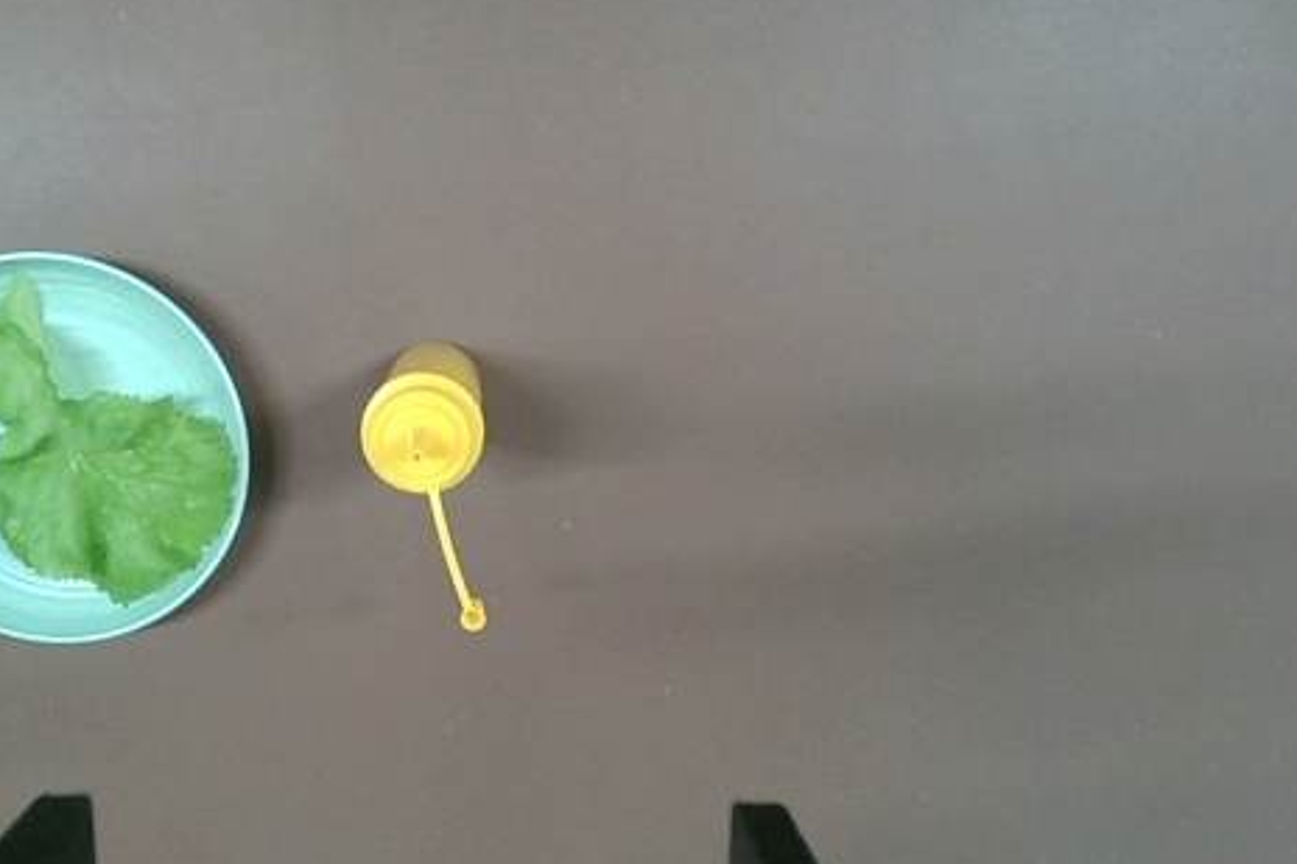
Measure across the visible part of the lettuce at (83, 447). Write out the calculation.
Actual size ≈ 9.6 cm
Opposite edges: (9, 545), (125, 394)
Size in pixels = √((125 - 9)² + (545 - 394)²) = 190 px
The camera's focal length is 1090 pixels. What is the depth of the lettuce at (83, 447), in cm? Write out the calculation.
Distance = focal length · actual size / size in pixels = 1090 · 9.6 / 190 = 55.1 cm
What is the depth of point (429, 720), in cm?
59.2
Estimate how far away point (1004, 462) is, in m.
0.566
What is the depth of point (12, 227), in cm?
53.6
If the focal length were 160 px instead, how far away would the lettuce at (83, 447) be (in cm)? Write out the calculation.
Distance = focal length · actual size / size in pixels = 160 · 9.6 / 190 = 8.1 cm
